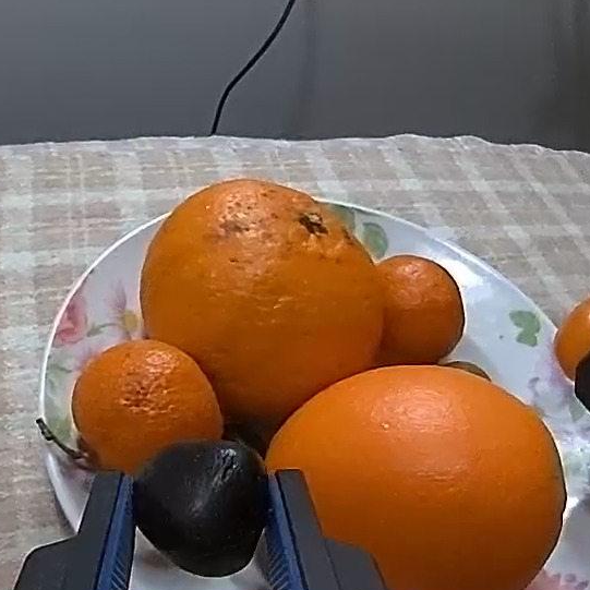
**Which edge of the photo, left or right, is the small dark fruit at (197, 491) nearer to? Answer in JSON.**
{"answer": "left"}

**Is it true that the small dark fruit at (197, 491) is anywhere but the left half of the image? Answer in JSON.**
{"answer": "no"}

